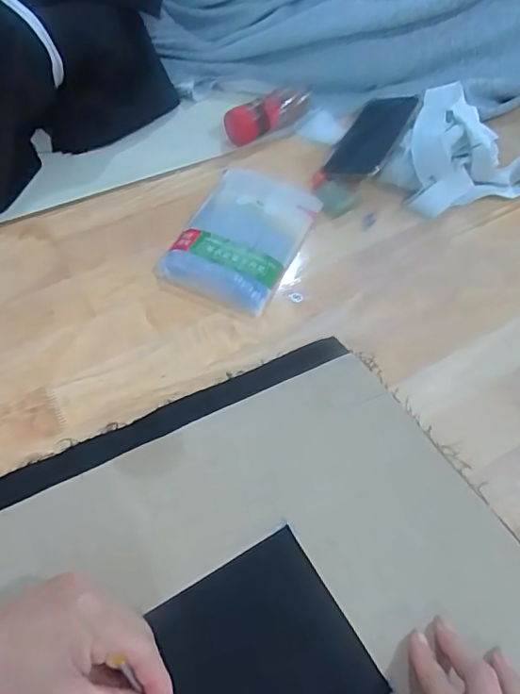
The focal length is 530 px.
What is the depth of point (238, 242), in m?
0.54
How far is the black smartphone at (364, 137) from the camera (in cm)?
61.0
